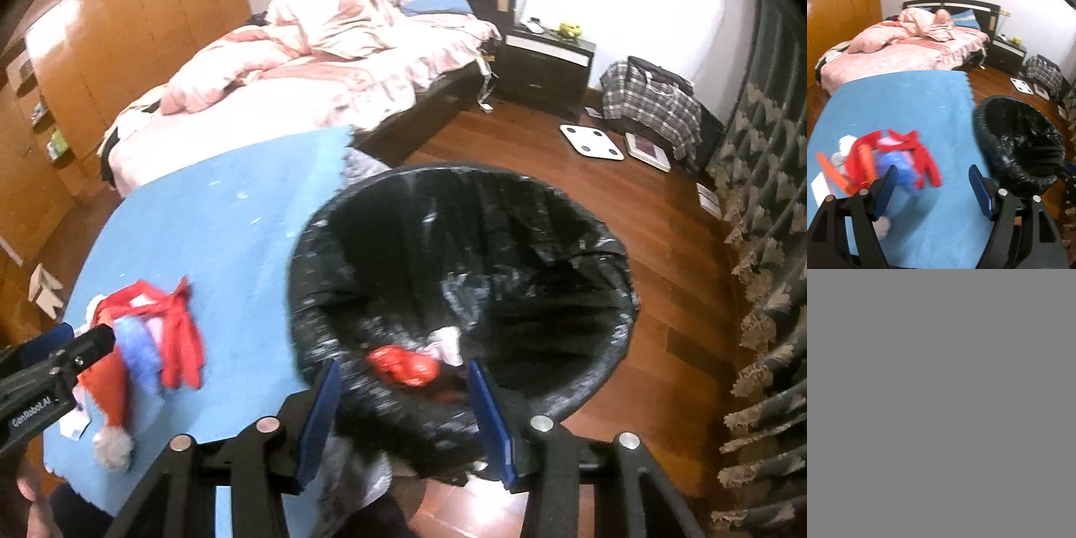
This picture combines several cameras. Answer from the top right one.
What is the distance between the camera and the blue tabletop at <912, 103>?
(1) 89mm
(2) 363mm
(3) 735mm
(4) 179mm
(2) 363mm

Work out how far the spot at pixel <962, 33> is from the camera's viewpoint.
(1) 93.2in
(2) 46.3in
(2) 46.3in

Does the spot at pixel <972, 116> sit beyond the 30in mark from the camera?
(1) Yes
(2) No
(2) No

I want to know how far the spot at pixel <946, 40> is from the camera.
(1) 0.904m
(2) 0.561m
(1) 0.904m

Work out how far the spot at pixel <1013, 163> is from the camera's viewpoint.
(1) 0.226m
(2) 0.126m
(1) 0.226m

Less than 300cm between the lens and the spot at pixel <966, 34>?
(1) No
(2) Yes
(2) Yes

